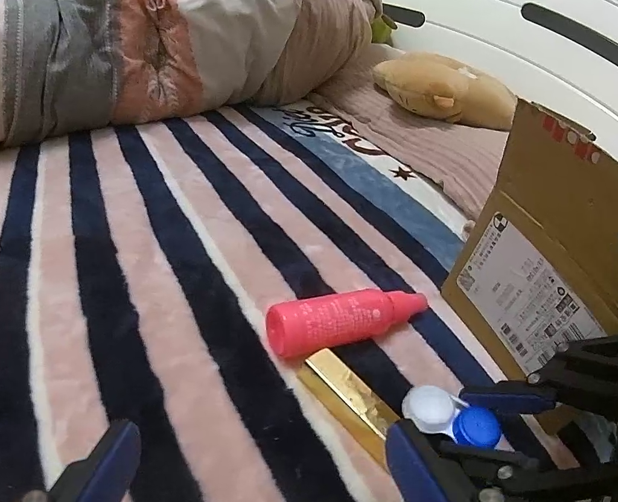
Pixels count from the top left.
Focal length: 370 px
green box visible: no
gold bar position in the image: column 347, row 392
